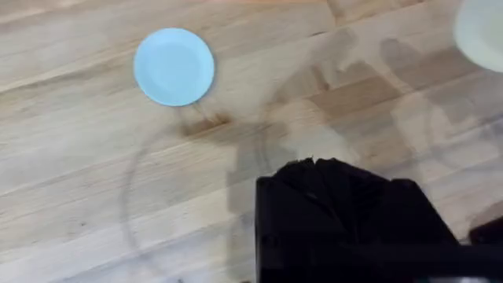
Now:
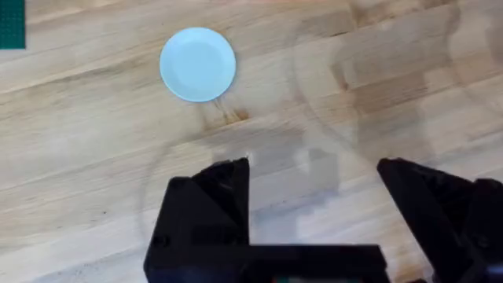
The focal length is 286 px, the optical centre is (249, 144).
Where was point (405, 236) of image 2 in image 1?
hidden
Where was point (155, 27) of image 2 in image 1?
[128, 28]
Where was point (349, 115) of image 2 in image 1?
[330, 115]
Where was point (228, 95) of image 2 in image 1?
[208, 98]
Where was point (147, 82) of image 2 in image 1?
[122, 86]
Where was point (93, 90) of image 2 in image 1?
[64, 97]
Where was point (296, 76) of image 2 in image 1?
[277, 77]
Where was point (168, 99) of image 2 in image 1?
[145, 104]
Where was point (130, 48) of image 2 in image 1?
[101, 51]
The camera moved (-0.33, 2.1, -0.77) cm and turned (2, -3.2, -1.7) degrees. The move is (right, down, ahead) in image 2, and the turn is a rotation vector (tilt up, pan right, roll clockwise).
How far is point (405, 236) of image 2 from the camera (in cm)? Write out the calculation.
Match in image 1: hidden, so can't triangulate
Estimated depth ≈ 45.3 cm
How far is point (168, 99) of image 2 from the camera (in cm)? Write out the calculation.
Match in image 1: (145, 104)
Lens distortion: small
With the camera's turn undone = (145, 104) rotated by (-2, 3.2, 1.7) degrees = (164, 112)
Parallax in y = 112 - 99 = 13 px
Pixels from centre = 112 - 144 = -32 px
Depth = (focal length · move down - pixels from centre · move ahead) / parallax = (286 · 2.1 - (-32) · (-0.77)) / 13 = (600.6 - 24.64) / 13 = 575.96 / 13 = 44.3 cm
